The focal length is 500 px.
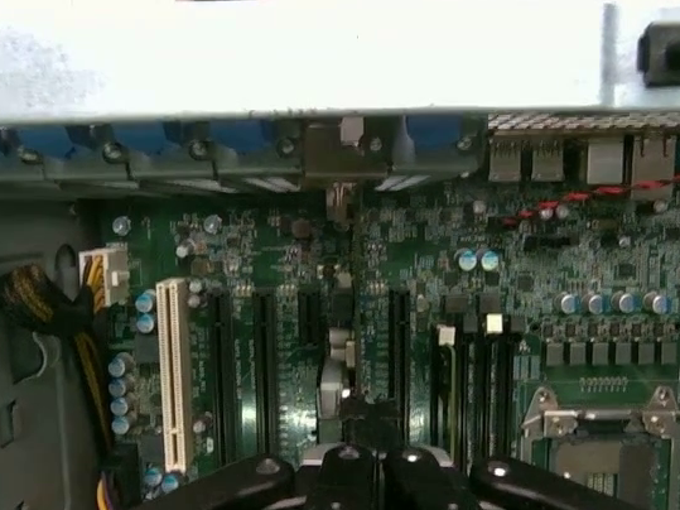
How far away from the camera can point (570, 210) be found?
222 mm

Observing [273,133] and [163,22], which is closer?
[163,22]

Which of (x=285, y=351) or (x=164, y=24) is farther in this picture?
(x=285, y=351)

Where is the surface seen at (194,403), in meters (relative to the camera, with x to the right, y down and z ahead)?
(-0.068, 0.069, 0.230)

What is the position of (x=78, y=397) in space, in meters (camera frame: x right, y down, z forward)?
(-0.116, 0.063, 0.217)

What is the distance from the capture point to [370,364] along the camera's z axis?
22.8cm

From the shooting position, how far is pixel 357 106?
2.90 inches

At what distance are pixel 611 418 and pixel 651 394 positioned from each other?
0.081 feet

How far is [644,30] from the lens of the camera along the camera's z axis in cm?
7.4

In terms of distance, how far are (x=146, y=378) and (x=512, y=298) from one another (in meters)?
0.173

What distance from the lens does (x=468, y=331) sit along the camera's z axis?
0.212 meters

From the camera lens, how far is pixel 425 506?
8.4 cm

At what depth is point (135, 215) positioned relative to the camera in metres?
0.224

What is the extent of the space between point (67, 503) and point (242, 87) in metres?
0.212

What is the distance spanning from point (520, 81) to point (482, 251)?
0.157 m

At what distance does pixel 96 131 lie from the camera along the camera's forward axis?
112mm

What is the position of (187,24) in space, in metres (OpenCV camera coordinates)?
(-0.022, -0.034, 0.072)

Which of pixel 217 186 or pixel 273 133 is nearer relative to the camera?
pixel 273 133

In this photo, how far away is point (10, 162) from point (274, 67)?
80 millimetres

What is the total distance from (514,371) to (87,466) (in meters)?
0.200

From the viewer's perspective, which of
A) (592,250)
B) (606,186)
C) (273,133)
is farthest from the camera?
(592,250)

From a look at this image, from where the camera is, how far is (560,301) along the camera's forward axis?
0.222 m

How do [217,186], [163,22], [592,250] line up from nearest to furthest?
[163,22]
[217,186]
[592,250]
